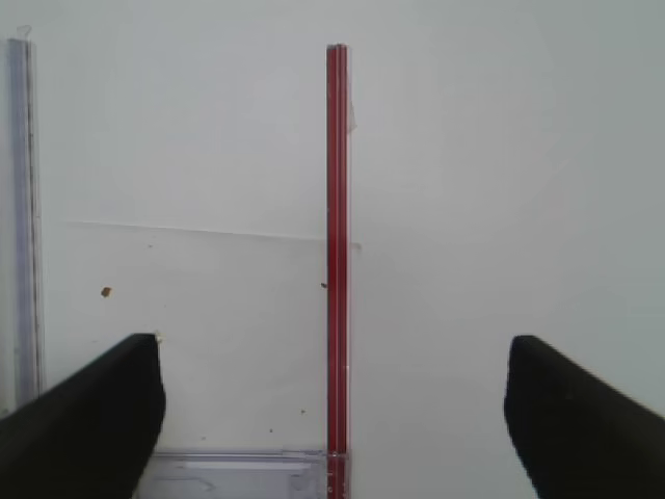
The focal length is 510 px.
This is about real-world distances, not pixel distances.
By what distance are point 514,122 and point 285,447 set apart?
209 millimetres

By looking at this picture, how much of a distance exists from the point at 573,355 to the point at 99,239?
0.26m

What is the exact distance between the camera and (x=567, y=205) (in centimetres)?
26.3

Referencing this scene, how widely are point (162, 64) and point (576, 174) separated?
21.9cm

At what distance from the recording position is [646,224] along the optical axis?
0.863 ft

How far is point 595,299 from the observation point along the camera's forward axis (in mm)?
266

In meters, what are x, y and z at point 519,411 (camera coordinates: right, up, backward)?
(0.040, -0.039, -0.112)

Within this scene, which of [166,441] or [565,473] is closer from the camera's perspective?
[565,473]

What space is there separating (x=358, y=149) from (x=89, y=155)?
14.0cm

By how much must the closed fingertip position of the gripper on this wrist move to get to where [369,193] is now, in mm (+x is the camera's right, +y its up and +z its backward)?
(18, 54, -145)

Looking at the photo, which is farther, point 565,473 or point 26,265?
point 26,265

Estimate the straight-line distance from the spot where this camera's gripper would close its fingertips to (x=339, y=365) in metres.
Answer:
0.16

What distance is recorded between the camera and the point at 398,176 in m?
0.26

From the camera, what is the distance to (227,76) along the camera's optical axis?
0.859ft

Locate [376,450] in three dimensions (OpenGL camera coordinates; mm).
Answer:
(22, -116, -273)

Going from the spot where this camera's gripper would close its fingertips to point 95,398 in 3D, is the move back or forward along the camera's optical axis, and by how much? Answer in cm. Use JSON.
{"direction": "back", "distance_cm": 3.0}

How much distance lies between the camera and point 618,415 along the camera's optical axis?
0.08m

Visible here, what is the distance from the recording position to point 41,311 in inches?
10.67

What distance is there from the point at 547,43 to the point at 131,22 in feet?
0.69

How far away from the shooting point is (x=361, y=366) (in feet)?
0.89

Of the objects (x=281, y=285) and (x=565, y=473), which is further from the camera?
(x=281, y=285)

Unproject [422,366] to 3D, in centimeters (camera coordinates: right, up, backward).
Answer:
(4.6, -7.0, -27.0)

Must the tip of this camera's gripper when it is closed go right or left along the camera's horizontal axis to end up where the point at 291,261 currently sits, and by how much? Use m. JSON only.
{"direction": "left", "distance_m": 0.023}

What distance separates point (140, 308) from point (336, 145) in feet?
0.44

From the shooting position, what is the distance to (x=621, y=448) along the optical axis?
0.07 m
